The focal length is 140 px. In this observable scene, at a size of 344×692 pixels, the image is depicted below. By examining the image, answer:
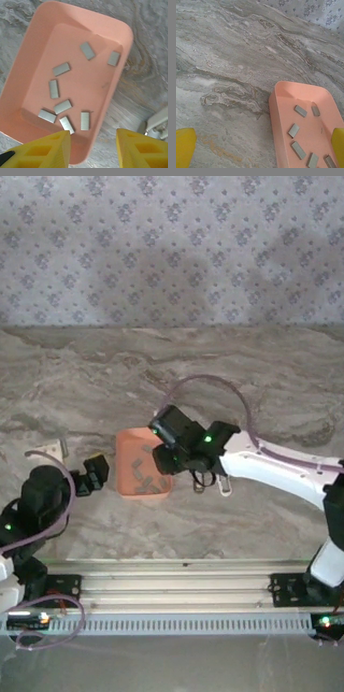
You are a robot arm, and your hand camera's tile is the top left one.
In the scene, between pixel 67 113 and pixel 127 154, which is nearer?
pixel 127 154

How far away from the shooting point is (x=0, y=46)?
236mm

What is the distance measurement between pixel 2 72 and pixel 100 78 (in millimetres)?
162

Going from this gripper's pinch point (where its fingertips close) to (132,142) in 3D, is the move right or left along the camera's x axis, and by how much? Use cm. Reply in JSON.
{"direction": "right", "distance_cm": 1.9}

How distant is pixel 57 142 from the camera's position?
74 millimetres

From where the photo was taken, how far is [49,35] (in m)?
0.22

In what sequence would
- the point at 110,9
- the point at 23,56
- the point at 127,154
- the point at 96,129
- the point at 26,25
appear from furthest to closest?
the point at 26,25
the point at 110,9
the point at 23,56
the point at 96,129
the point at 127,154

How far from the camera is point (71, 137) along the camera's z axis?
0.657 ft

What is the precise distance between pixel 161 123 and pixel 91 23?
155 millimetres

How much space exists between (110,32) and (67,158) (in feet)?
0.55

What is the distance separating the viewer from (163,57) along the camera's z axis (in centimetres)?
19.0

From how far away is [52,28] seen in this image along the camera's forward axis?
0.22 meters

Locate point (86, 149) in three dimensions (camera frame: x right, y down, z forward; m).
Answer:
(0.004, 0.086, 0.179)

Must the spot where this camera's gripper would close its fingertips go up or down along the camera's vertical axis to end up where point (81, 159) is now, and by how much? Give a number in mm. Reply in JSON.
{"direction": "down", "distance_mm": 54}

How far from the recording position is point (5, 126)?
18.2 centimetres

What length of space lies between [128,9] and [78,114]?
6.92 inches

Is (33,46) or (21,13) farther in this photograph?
(21,13)

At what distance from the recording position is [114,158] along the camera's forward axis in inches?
7.48

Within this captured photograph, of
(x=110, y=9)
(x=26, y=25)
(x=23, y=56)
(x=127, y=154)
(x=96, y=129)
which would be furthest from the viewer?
(x=26, y=25)

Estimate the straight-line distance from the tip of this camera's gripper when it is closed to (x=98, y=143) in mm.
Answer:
115

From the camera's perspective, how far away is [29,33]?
0.599 feet

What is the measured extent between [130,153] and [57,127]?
159 millimetres

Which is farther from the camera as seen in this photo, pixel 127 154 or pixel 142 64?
pixel 142 64

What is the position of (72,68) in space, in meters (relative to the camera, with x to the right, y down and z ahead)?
(-0.017, -0.023, 0.209)

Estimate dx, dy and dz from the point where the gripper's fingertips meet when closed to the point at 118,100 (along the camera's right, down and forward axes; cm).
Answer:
(4.4, -1.1, 10.3)

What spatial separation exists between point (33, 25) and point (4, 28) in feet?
0.29

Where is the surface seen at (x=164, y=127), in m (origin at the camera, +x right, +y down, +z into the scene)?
(0.092, 0.049, 0.149)
